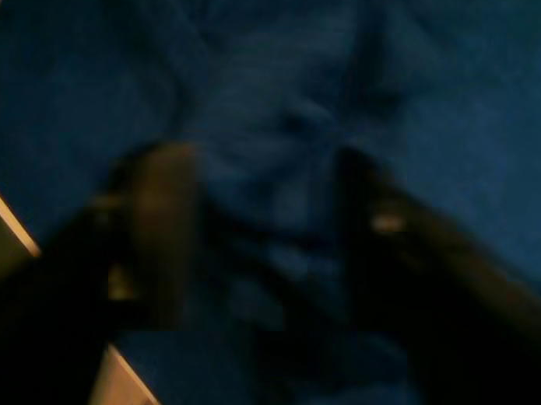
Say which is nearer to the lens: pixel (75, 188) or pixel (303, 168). Pixel (303, 168).
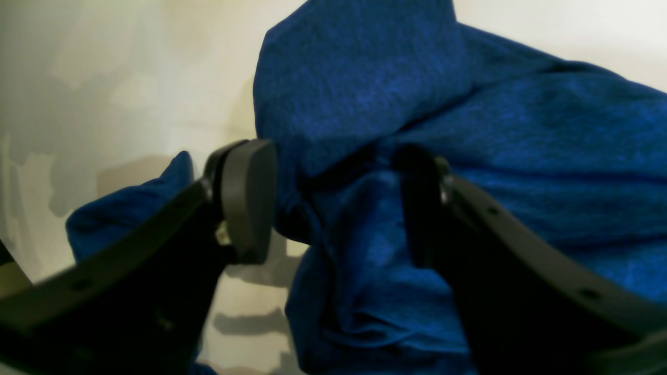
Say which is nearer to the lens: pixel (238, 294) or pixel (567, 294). Pixel (567, 294).
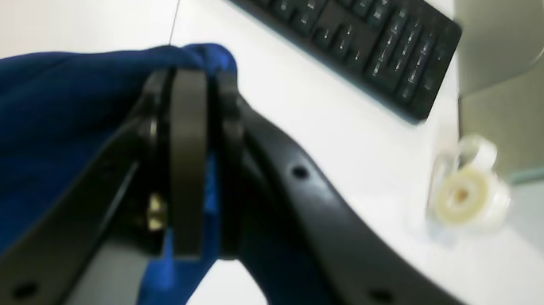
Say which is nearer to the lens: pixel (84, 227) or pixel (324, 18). Pixel (84, 227).
